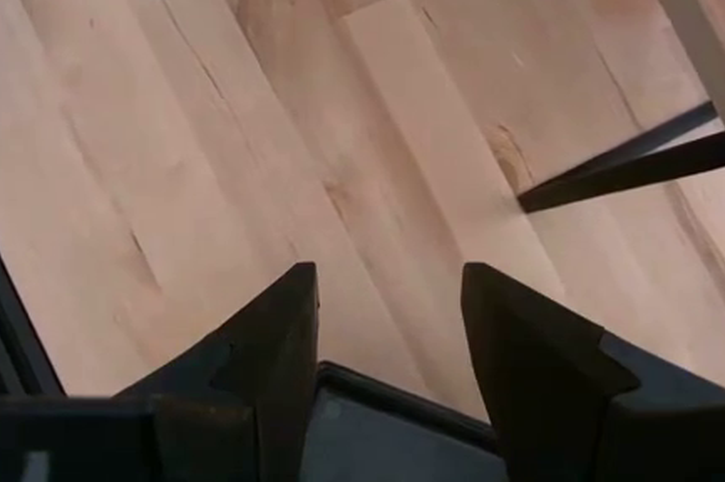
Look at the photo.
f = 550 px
TCP approach offset of the thin black shelf leg at pixel (685, 151): 3.2 inches
the thin black shelf leg at pixel (685, 151) sideways distance from gripper: 4.1 inches right
vertical aim offset for the thin black shelf leg at pixel (685, 151), gripper frame: 0.1 inches up
